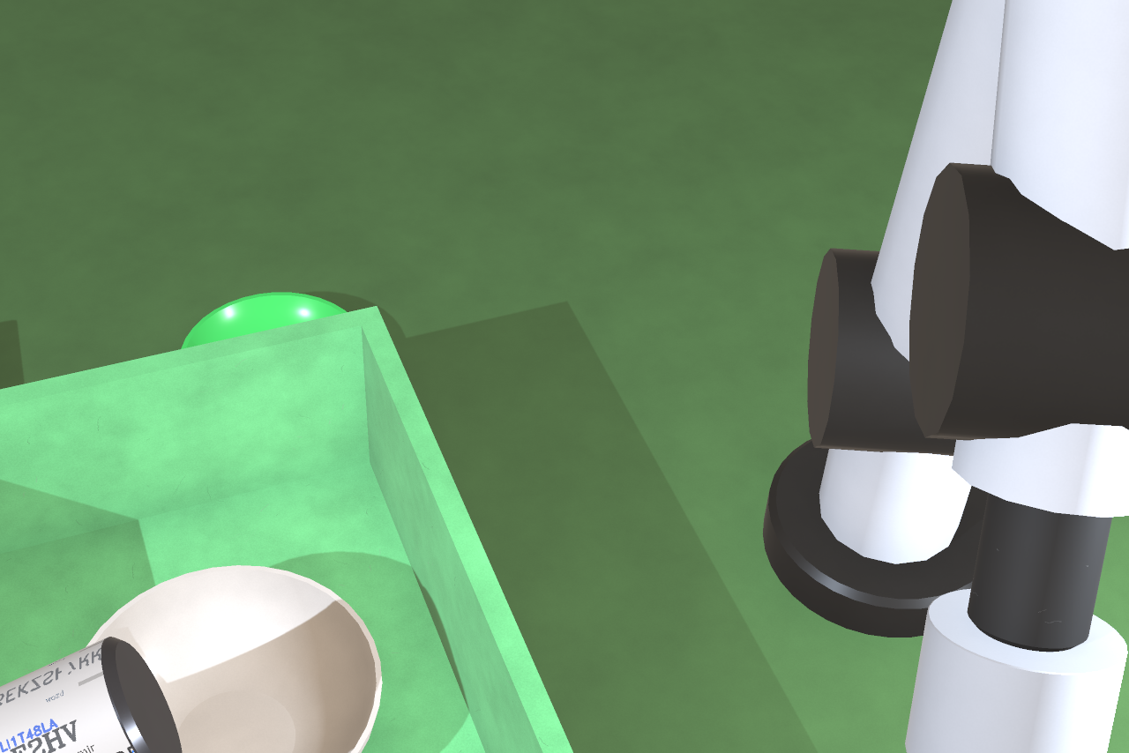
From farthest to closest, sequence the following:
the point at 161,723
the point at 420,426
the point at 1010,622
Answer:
the point at 420,426 > the point at 161,723 > the point at 1010,622

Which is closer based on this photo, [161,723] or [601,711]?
[161,723]

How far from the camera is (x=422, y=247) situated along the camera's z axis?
1194 mm

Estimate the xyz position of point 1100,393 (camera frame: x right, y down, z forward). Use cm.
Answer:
(19.6, 0.6, 61.5)

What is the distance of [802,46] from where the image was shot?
139.3 cm

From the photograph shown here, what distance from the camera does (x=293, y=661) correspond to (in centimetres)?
92.3

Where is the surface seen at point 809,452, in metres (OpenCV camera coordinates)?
(0.149, 0.046, 1.022)

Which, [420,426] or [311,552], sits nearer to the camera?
[420,426]

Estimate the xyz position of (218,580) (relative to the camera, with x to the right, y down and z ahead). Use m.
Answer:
(-0.189, 0.111, 0.917)

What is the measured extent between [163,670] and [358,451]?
19.0cm

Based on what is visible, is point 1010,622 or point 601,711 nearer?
point 1010,622

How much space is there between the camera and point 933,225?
674 millimetres

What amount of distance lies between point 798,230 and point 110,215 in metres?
0.50

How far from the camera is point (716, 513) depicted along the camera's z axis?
103.0cm

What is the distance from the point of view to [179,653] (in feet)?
3.01

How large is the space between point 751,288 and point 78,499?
0.48 meters

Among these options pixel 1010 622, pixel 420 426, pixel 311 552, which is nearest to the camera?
pixel 1010 622

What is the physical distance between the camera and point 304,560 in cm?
98.8

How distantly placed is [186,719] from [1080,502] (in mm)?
499

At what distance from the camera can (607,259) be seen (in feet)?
3.91

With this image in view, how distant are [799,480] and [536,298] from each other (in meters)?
0.25

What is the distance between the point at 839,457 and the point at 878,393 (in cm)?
9.6

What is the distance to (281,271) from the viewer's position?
1.17 m
